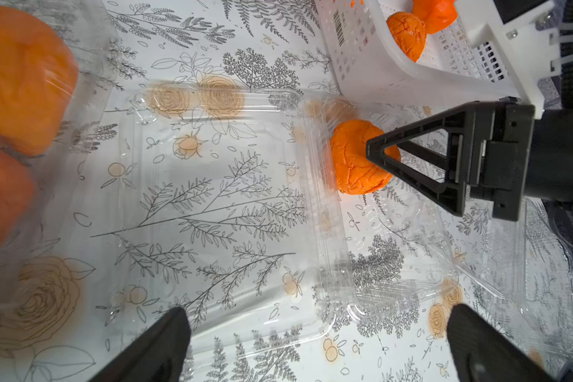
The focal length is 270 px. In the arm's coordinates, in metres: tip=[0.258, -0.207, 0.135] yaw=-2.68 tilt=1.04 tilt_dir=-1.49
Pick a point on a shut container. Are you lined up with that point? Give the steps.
Shut container: at (53, 64)
Where the gripper would land if lowered straight down: (223, 311)
Error right in the picture ≈ -0.111 m
Error up in the picture ≈ 0.098 m
Picture right, in the arm's axes = (cos(yaw), sin(yaw)) = (cos(-2.68), sin(-2.68)) = (-0.895, -0.445)
Picture up, in the arm's axes = (-sin(yaw), cos(yaw)) = (0.445, -0.895)
Move = error right * picture right + error up * picture up = -0.111 * (-0.895, -0.445) + 0.098 * (0.445, -0.895) = (0.143, -0.038) m
New position = tip + move = (0.258, -0.207) + (0.143, -0.038) = (0.401, -0.245) m
Distance to move = sqrt(0.143^2 + (-0.038)^2) = 0.148 m
Lined up (within 0.02 m)? 0.148 >= 0.02, so no
